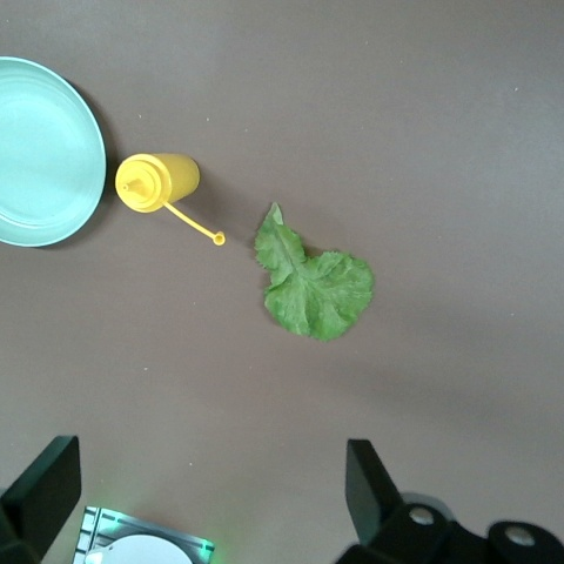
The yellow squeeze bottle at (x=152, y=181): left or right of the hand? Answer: Hmm, left.
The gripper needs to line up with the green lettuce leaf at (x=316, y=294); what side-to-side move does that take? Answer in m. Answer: 0.094 meters right, more or less.
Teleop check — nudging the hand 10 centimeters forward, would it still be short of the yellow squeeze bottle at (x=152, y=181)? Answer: Yes
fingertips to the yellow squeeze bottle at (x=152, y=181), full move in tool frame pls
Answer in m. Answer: You'd move 0.063 meters left, 0.118 meters up and 0.214 meters forward.
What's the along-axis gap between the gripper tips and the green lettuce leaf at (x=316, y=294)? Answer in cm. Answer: Approximately 36.4 centimeters.
